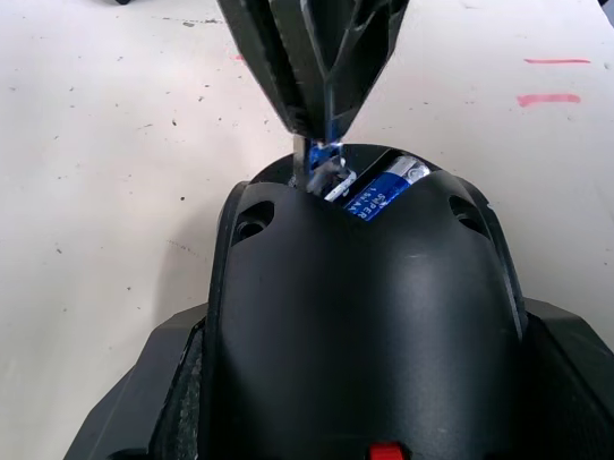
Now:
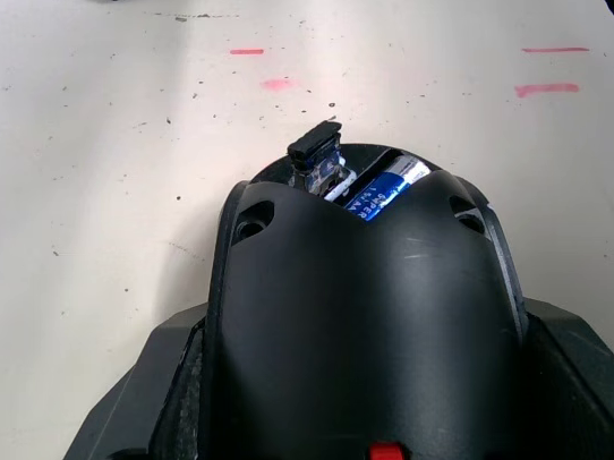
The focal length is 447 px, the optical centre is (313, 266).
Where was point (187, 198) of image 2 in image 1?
[191, 199]
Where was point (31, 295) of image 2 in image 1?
[32, 291]
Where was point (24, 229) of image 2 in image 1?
[27, 226]
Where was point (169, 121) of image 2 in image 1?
[175, 123]
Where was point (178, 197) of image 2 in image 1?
[182, 198]
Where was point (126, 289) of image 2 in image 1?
[128, 287]
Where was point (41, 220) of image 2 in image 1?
[44, 217]
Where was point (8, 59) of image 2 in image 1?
[16, 59]
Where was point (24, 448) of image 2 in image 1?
[21, 444]
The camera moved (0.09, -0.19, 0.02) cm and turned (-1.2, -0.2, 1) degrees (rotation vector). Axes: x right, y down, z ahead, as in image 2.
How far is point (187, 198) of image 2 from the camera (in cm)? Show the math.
Same point in image 1: (191, 199)
Lens distortion: small
With the camera's turn undone = (191, 199) rotated by (1.2, 0.2, -1) degrees = (191, 192)
Shift in y = 192 − 198 = -6 px, too small to triangulate
Estimated depth ≈ 11.9 cm
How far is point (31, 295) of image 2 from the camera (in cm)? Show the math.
Same point in image 1: (32, 291)
Lens distortion: small
With the camera's turn undone = (32, 291) rotated by (1.2, 0.2, -1) degrees = (35, 286)
Shift in y = 286 − 295 = -9 px, too small to triangulate
Estimated depth ≈ 10.6 cm
